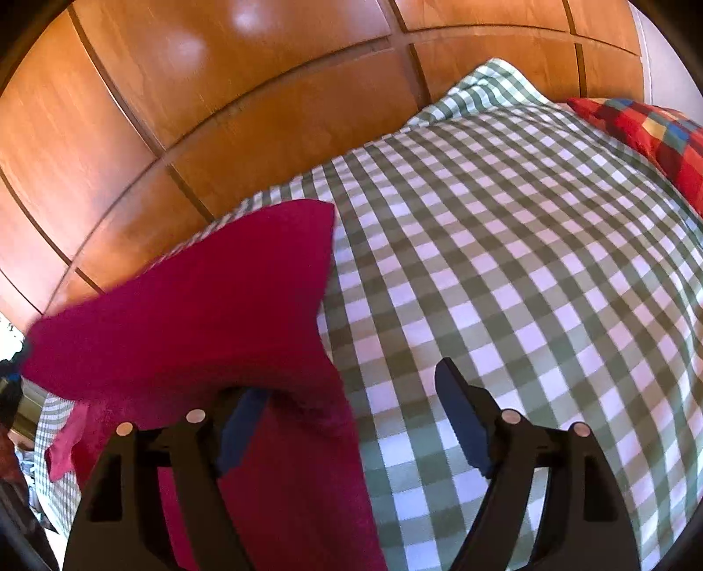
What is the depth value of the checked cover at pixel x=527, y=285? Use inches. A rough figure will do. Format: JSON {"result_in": 6}
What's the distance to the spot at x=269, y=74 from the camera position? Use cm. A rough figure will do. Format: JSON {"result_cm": 26}
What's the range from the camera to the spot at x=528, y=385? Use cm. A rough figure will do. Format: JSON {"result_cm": 11}
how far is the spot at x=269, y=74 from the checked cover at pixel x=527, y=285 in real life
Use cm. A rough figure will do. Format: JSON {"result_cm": 38}
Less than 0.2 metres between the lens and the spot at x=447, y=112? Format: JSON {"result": false}
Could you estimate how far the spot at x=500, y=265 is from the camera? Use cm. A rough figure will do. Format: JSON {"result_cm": 16}
